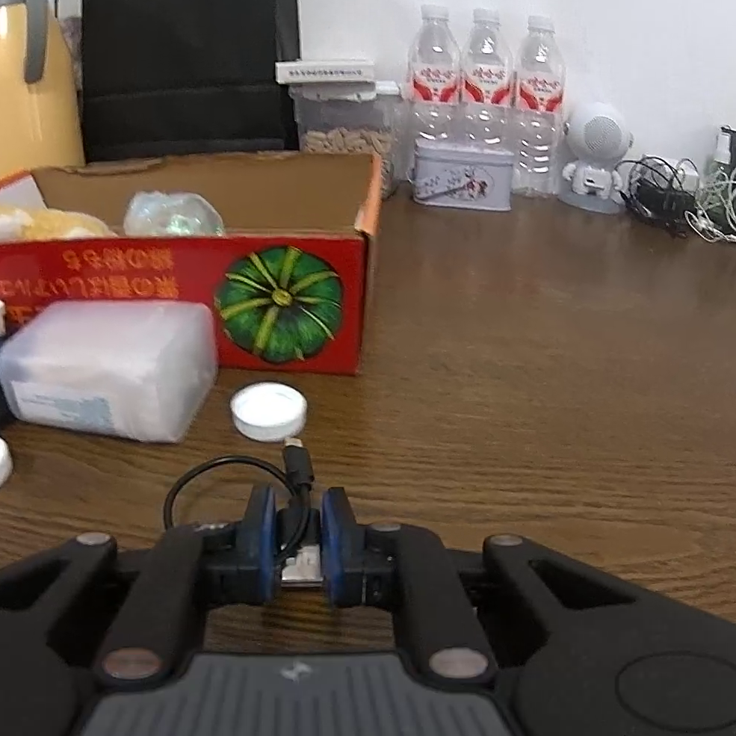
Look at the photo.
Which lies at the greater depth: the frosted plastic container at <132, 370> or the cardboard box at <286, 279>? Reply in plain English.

Out of the frosted plastic container at <132, 370> and the cardboard box at <286, 279>, the one further from the camera is the cardboard box.

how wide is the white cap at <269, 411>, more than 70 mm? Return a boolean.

False

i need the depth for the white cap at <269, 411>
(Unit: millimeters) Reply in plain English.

The camera depth at the white cap at <269, 411> is 225 mm.

